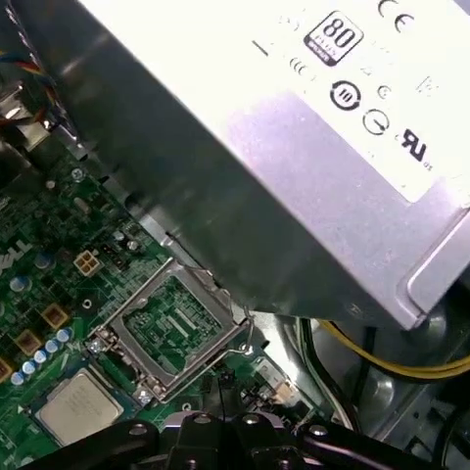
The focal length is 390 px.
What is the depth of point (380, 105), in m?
0.079
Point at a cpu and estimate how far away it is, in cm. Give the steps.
Position in the image: (80, 407)
Edges: (50, 433), (105, 387)
Size in the image = √((105 - 50)² + (433 - 387)²) = 72 px
Actual size ≈ 3.4 cm
Depth = focal length · actual size / size in the image = 390 · 3.4 / 72 = 18.4 cm
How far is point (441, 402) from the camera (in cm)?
21.3
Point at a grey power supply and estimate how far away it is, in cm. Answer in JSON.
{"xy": [294, 148], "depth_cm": 7.6}
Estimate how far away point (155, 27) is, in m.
0.078
